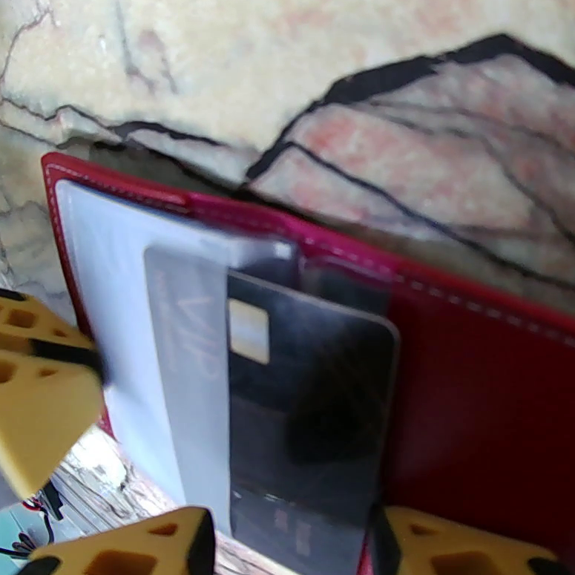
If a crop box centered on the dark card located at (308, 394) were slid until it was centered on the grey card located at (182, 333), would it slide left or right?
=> left
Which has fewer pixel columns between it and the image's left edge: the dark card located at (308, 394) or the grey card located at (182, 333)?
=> the grey card
